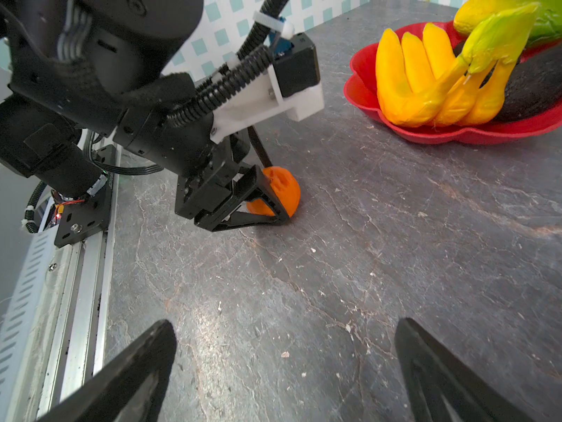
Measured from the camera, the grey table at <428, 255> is 21 centimetres away.
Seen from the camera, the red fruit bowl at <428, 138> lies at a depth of 22 centimetres.
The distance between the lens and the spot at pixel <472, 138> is 23 centimetres.
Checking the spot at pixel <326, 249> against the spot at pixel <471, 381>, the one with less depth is the spot at pixel <471, 381>.
